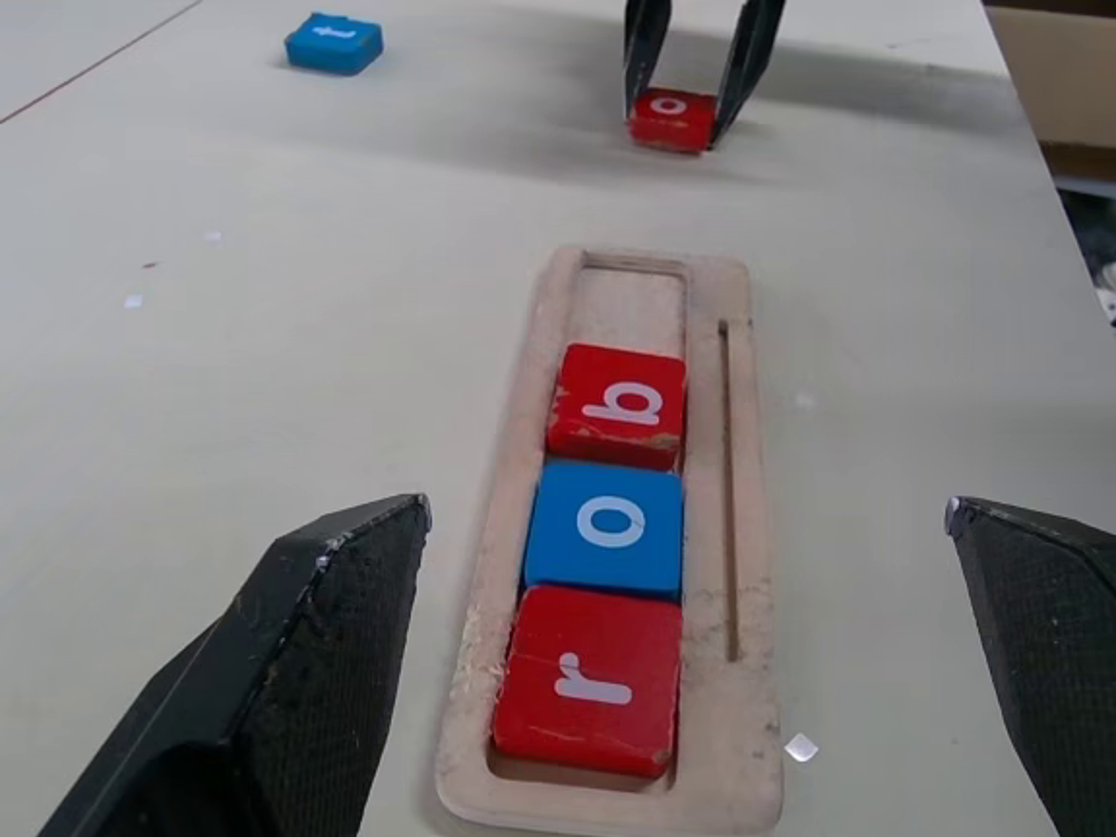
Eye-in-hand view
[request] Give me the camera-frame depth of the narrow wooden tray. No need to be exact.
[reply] about 22 centimeters
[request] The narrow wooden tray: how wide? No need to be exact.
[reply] about 6 centimeters
